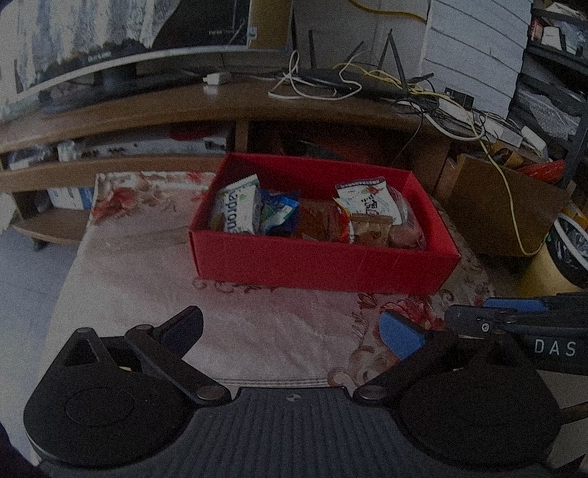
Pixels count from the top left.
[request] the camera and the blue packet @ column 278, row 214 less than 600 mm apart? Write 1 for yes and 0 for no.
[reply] 1
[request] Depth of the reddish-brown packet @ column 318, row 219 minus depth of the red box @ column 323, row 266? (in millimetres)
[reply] 105
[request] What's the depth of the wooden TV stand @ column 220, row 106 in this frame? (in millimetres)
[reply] 364
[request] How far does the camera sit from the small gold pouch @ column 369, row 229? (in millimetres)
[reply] 290
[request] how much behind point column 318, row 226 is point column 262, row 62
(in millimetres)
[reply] 309
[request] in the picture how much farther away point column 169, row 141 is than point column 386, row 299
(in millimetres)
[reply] 119
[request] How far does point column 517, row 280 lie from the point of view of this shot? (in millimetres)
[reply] 700
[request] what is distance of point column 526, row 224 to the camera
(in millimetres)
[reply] 512
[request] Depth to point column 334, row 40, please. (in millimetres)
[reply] 614
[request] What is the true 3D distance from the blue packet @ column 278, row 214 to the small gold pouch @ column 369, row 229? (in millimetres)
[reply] 100
